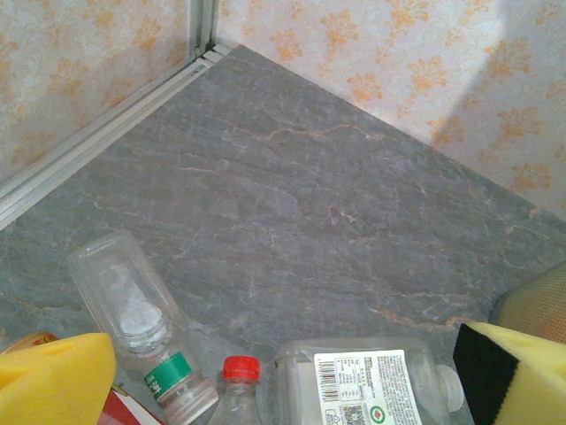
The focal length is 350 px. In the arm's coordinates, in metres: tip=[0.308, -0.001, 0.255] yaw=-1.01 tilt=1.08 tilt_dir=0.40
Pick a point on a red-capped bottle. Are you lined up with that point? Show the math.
Red-capped bottle: at (236, 409)
Going straight down, the gripper lands at: (208, 410)
Gap right in the image ~ 0.021 m
Gap up in the image ~ 0.002 m
Image right, in the arm's axes = (cos(yaw), sin(yaw)) = (cos(-1.01), sin(-1.01)) = (0.532, -0.847)
Image up, in the arm's axes = (-sin(yaw), cos(yaw)) = (0.847, 0.532)
Move = gap right * image right + gap up * image up = 0.021 * (0.532, -0.847) + 0.002 * (0.847, 0.532) = (0.013, -0.017) m
New position = tip + move = (0.308, -0.001) + (0.013, -0.017) = (0.321, -0.018) m
Distance to move = sqrt(0.013**2 + (-0.017)**2) = 0.021 m
Lined up (within 0.02 m)? 0.021 >= 0.02, so no
